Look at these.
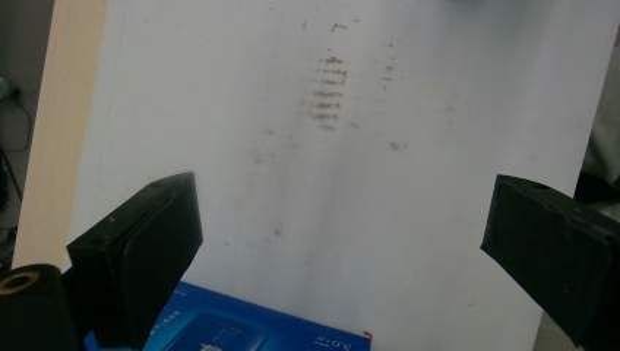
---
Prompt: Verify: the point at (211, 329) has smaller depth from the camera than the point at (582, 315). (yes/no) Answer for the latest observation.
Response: No.

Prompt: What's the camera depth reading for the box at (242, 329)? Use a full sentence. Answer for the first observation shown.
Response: The box at (242, 329) is at a depth of 28.0 centimeters.

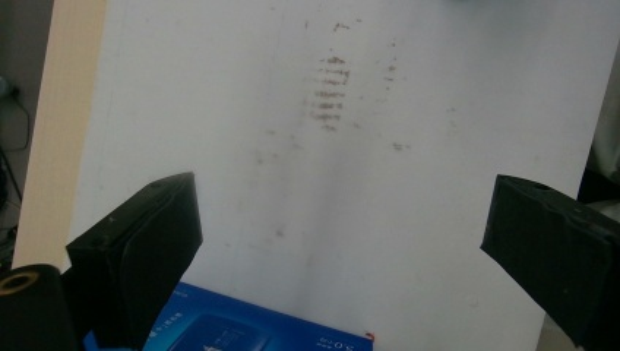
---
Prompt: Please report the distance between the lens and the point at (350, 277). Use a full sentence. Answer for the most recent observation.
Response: The point at (350, 277) is at a depth of 31.1 centimeters.

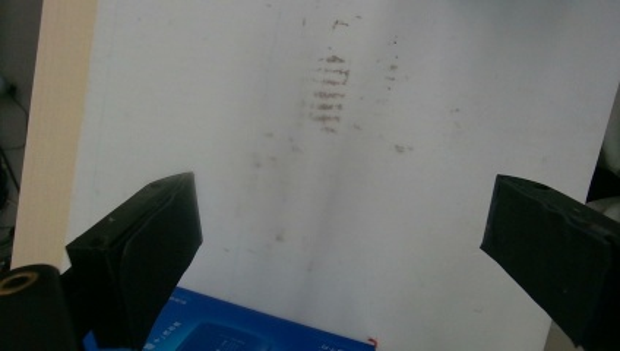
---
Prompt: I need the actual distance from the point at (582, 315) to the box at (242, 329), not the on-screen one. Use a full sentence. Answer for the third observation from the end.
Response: Taking depth into account, the point at (582, 315) and the box at (242, 329) are 26.9 centimeters apart.

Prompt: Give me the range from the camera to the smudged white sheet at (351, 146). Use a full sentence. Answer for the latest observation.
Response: The smudged white sheet at (351, 146) is at a depth of 29.9 centimeters.

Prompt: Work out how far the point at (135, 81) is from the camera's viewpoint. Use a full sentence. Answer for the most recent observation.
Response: The range from the camera to the point at (135, 81) is 33.4 centimeters.

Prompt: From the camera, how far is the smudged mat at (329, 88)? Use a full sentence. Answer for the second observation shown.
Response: From the lens, the smudged mat at (329, 88) is about 31.1 centimeters away.

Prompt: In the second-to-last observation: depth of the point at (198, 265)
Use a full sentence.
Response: The point at (198, 265) has a depth from the camera of 33.5 centimeters.

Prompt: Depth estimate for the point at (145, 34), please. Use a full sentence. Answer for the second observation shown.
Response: The z-distance from the camera to the point at (145, 34) is 34.3 centimeters.

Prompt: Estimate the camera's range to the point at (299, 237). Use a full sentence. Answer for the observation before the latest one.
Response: Seen from the camera, the point at (299, 237) lies at a depth of 31.8 centimeters.

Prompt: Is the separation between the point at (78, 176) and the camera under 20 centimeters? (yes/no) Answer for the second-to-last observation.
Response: No.

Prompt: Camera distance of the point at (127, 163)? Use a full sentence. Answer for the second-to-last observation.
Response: The point at (127, 163) has a depth from the camera of 34.8 centimeters.

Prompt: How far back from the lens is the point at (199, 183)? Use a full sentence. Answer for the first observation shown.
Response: The camera sees the point at (199, 183) at a depth of 33.6 centimeters.

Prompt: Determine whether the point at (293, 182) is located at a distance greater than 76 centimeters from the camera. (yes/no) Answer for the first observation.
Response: No.

